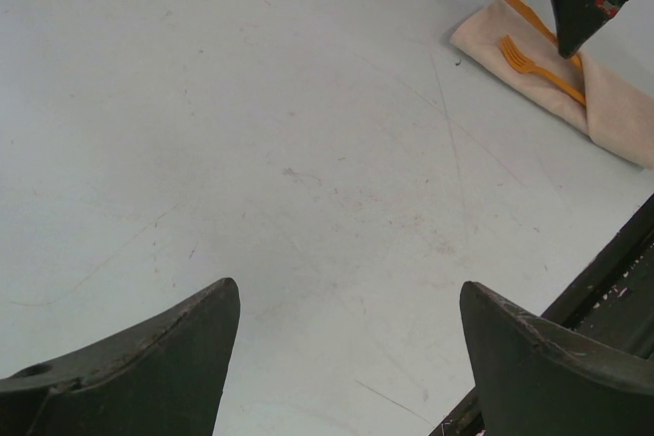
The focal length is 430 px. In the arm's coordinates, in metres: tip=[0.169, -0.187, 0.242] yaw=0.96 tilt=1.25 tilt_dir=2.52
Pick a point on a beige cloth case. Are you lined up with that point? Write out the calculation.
Beige cloth case: at (631, 124)
Going straight down, the gripper lands at: (338, 361)
Error right in the image ~ 0.306 m
Error up in the image ~ 0.236 m
Image right, in the arm's axes = (cos(yaw), sin(yaw)) = (cos(0.96), sin(0.96)) = (0.574, 0.819)
Image up, in the arm's axes = (-sin(yaw), cos(yaw)) = (-0.819, 0.574)
Move = error right * image right + error up * image up = 0.306 * (0.574, 0.819) + 0.236 * (-0.819, 0.574) = (-0.018, 0.386) m
New position = tip + move = (0.169, -0.187) + (-0.018, 0.386) = (0.151, 0.199) m
Distance to move = sqrt((-0.018)**2 + 0.386**2) = 0.386 m
Lined up (within 0.02 m)? 0.386 >= 0.02, so no
